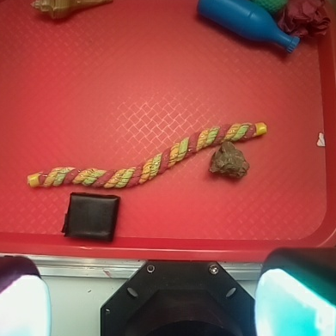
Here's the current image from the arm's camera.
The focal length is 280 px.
Say the depth of the brown rock at (230, 161). Give it in mm. 273
Can you estimate how wide the brown rock at (230, 161) actually is in mm? 36
